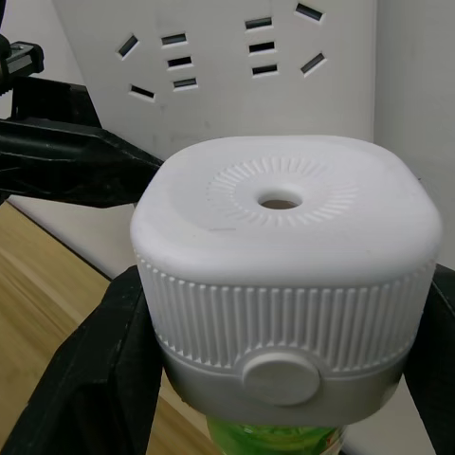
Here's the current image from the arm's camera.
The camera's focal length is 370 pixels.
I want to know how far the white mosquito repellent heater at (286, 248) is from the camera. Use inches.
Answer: 2.3 in
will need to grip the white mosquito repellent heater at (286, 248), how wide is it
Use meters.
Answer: 0.050 m
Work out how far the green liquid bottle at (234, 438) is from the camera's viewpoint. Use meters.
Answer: 0.086 m
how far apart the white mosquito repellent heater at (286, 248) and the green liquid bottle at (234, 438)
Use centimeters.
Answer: 5.4 cm
